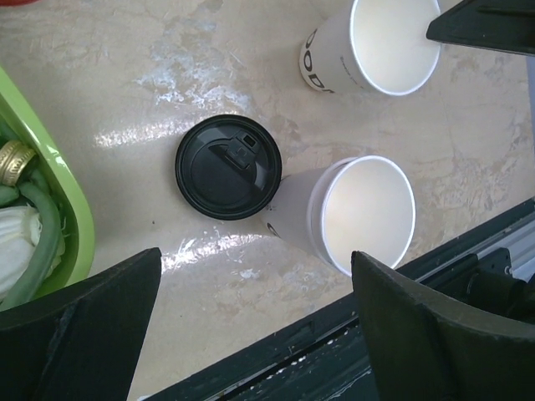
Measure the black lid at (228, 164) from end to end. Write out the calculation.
Real size: about 9.2 cm
Opposite edges: (228, 114), (228, 220)
Size in the image = 220 - 114 = 106 px
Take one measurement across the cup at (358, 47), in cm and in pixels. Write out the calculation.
Real size: about 12.2 cm
Opposite edges: (303, 47), (440, 47)
Size in the image = 440 - 303 = 137 px
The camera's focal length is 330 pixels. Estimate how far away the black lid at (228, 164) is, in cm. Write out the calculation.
Distance = focal length * real size / size in the image = 330 * 9.2 / 106 = 28.6 cm
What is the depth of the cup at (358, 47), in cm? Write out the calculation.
Distance = focal length * real size / size in the image = 330 * 12.2 / 137 = 29.4 cm
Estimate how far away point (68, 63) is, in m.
0.249
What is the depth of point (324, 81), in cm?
30.5
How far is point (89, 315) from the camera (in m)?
0.089
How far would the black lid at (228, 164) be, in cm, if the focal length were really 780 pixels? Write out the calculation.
Distance = focal length * real size / size in the image = 780 * 9.2 / 106 = 67.7 cm
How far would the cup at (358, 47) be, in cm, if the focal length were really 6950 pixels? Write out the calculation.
Distance = focal length * real size / size in the image = 6950 * 12.2 / 137 = 618.9 cm
